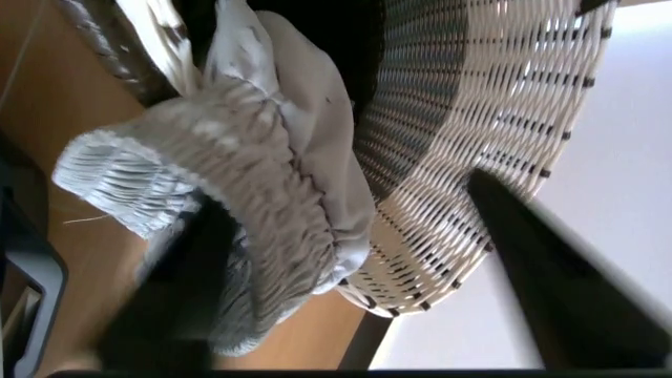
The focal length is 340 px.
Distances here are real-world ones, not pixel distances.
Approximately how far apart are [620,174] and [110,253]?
877mm

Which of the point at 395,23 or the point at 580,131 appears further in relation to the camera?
the point at 580,131

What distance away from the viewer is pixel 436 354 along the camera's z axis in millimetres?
742

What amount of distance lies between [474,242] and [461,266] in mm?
25

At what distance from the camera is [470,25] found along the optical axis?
14.21 inches

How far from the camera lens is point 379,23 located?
18.49 inches

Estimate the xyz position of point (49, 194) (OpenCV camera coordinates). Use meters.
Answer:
(-0.405, 0.004, 0.483)

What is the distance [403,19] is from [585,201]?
1.592ft

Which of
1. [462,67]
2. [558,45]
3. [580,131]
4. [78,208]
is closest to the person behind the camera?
[558,45]

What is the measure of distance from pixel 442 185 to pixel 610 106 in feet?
1.600

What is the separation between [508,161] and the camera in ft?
1.092

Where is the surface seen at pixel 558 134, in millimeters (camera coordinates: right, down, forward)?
(199, -51, 300)

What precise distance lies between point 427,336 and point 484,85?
0.603m

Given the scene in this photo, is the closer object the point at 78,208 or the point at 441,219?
the point at 441,219

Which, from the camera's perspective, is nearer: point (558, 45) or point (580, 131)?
point (558, 45)

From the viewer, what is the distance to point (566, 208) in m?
0.647

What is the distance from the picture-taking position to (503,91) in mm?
345

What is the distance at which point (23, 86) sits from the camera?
42.9cm

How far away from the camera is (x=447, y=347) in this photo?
2.407ft

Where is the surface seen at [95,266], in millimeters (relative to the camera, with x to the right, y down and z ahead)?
(-383, 119, 545)

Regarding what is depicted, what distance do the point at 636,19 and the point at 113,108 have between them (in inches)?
35.00

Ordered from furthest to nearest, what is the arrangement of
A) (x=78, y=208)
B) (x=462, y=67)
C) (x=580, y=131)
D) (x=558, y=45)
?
(x=580, y=131) → (x=78, y=208) → (x=462, y=67) → (x=558, y=45)

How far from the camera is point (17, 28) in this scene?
41.0cm
